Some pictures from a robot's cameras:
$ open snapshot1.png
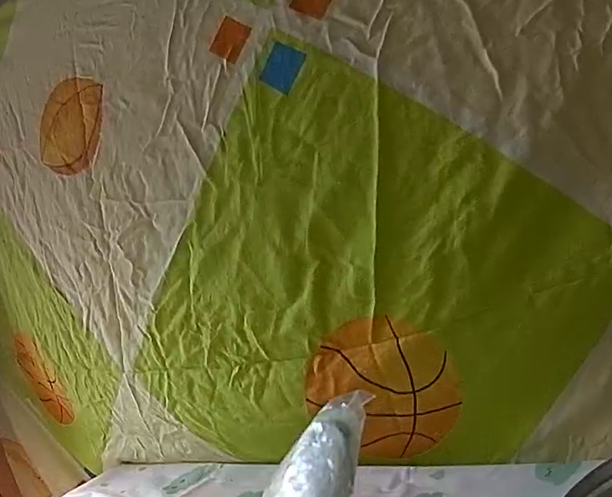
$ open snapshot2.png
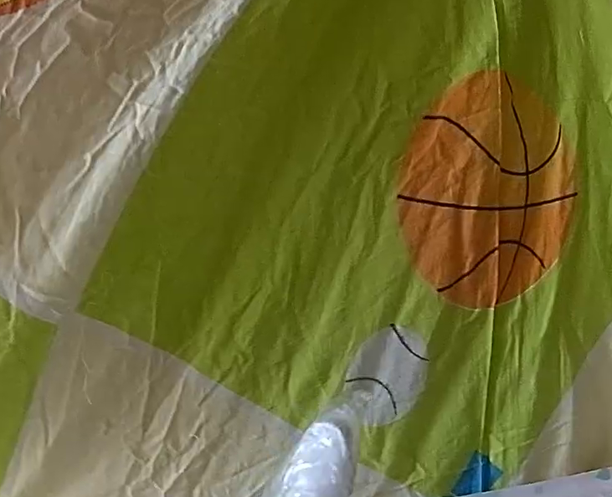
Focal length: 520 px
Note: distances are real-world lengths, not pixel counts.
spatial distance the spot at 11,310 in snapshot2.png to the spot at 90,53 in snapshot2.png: 18.4 cm.
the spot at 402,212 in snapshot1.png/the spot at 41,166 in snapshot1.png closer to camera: The spot at 402,212 in snapshot1.png.
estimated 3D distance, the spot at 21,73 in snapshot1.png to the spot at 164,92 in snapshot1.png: 30.1 cm.
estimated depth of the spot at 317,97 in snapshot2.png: 33.9 cm.
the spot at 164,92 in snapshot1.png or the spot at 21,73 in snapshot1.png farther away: The spot at 21,73 in snapshot1.png.
